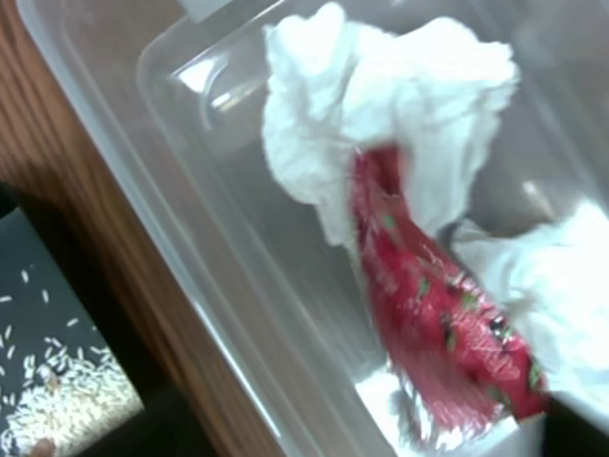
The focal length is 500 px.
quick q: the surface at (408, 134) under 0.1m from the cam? no
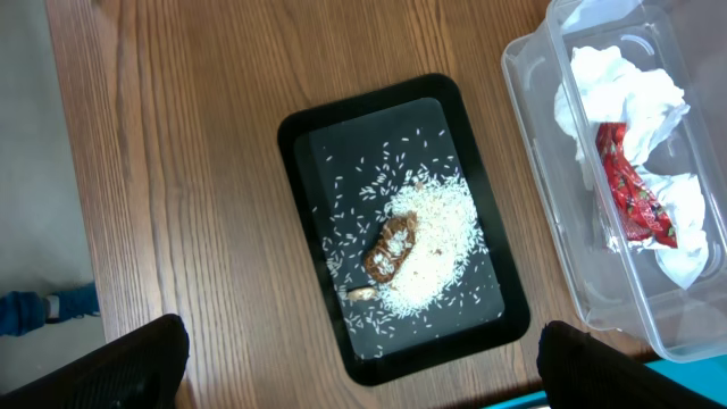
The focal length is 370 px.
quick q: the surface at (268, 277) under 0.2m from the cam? no
